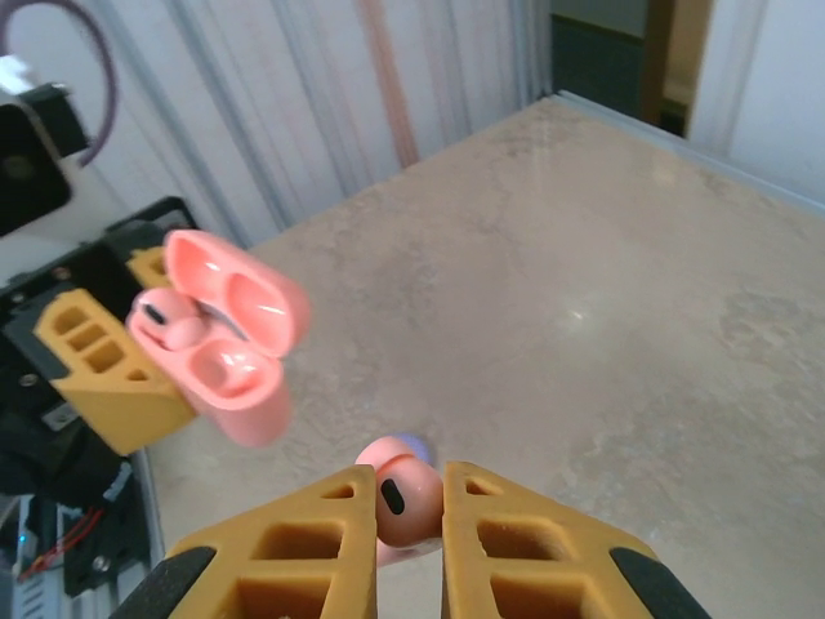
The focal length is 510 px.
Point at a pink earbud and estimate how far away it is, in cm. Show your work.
Location: (175, 325)
Edge pixels: (155, 289), (184, 348)
Size in the image = sqrt((184 - 155)^2 + (348 - 289)^2) = 66 px
True size ≈ 2.0 cm
Distance = focal length * true size / size in the image = 510 * 2.0 / 66 = 15.5 cm
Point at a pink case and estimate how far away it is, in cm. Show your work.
Location: (230, 374)
Edge pixels: (189, 400), (263, 264)
Size in the image = sqrt((263 - 189)^2 + (400 - 264)^2) = 155 px
True size ≈ 4.5 cm
Distance = focal length * true size / size in the image = 510 * 4.5 / 155 = 14.8 cm
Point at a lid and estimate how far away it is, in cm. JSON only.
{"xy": [267, 306], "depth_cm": 13.8}
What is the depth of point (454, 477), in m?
0.085
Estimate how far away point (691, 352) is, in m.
0.448
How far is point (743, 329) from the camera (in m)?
0.451
